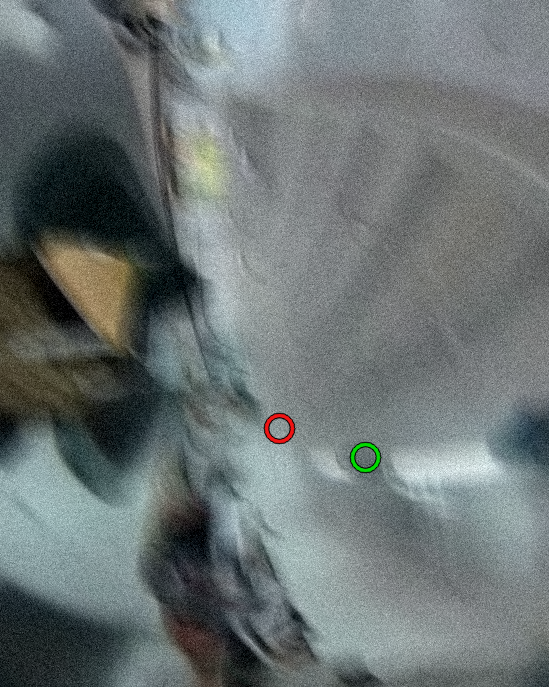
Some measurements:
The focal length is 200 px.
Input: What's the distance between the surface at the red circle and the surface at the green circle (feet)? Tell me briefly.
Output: Approximately 11.0ft.
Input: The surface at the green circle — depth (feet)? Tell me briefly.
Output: 8.5ft from the camera.
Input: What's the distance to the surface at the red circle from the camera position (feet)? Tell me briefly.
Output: It's 18.5ft away.
